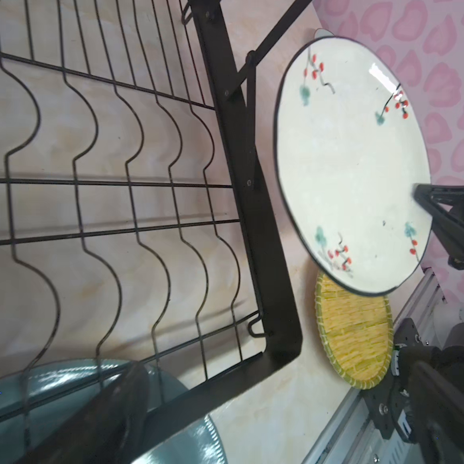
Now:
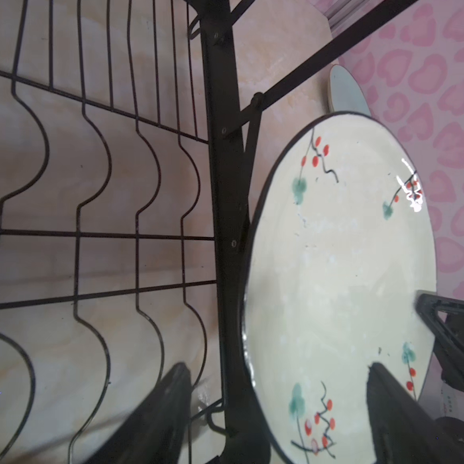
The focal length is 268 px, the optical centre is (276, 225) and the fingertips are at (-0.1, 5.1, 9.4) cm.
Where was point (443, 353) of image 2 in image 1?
[440, 229]
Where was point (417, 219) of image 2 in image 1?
[407, 126]
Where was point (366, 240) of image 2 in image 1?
[363, 138]
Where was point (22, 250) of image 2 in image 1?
[92, 201]
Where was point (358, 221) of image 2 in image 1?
[355, 124]
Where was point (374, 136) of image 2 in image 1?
[360, 56]
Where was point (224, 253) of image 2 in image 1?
[242, 194]
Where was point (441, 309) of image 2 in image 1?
[435, 195]
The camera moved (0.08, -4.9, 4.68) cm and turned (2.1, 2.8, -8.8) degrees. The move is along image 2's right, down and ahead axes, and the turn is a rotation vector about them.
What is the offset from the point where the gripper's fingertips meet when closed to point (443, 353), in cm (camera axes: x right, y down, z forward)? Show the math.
Match in image 1: (440, 229)
Lens distortion: small, but non-square pixels can throw off triangulation
Depth ≈ 22.2 cm
Right of the camera ≈ 14.0 cm
Down from the camera ≈ 10.0 cm
From the fingertips = (right, down, depth) − fingertips = (14.0, 10.0, 22.2) − (-0.1, 5.1, 9.4) = (14.1, 4.9, 12.8) cm
Between the fingers? no
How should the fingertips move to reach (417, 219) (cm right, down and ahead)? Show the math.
Match in image 1: (407, 126)
Lens distortion: small, but non-square pixels can throw off triangulation
Depth ≈ 22.0 cm
Right of the camera = (x − centre x) × depth / focal length = (417 − 276) × 22.0 / 268 = 11.6 cm
Down from the camera = (y − centre y) × depth / focal length = (219 − 225) × 22.0 / 268 = -0.5 cm
From the fingertips = (right, down, depth) − fingertips = (11.6, -0.5, 22.0) − (-0.1, 5.1, 9.4) = (11.7, -5.6, 12.6) cm
Between the fingers? no
